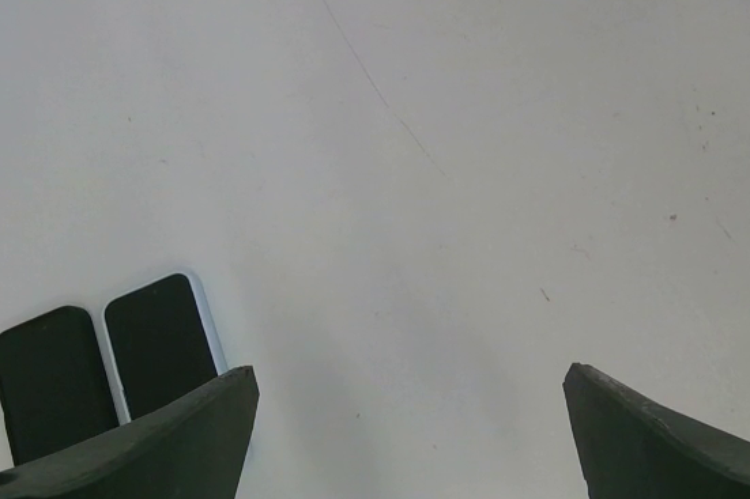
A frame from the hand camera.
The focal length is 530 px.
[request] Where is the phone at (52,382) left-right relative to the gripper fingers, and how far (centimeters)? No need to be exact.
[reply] left by 26cm
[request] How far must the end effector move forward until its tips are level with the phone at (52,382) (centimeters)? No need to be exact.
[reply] 12cm
